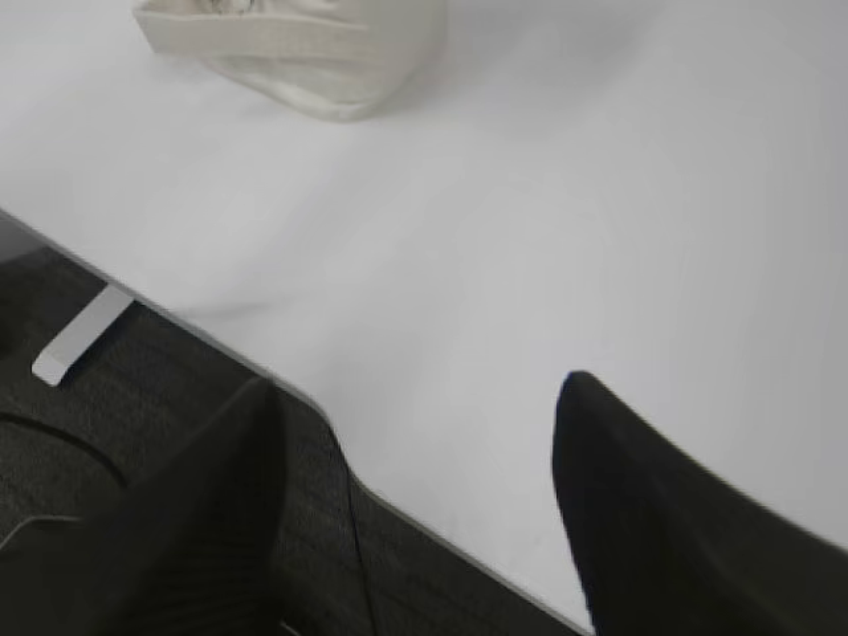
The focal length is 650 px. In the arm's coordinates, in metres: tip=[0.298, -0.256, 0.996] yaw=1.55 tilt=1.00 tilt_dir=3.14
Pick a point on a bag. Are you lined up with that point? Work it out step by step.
Bag: pixel (331, 58)
Spot straight below the gripper: (424, 596)
Offset right in the image ≈ -0.051 m
Offset up in the image ≈ 0.292 m
Image right, in the arm's axes = (cos(yaw), sin(yaw)) = (cos(1.55), sin(1.55)) = (0.021, 1.000)
Image up, in the arm's axes = (-sin(yaw), cos(yaw)) = (-1.000, 0.021)
Move = offset right · image right + offset up · image up = -0.051 · (0.021, 1.000) + 0.292 · (-1.000, 0.021) = (-0.293, -0.045) m
New position = tip + move = (0.298, -0.256) + (-0.293, -0.045) = (0.005, -0.301) m
Distance to move = √((-0.293)² + (-0.045)²) = 0.296 m
Lined up (within 0.02 m)? 0.296 ≥ 0.02, so no
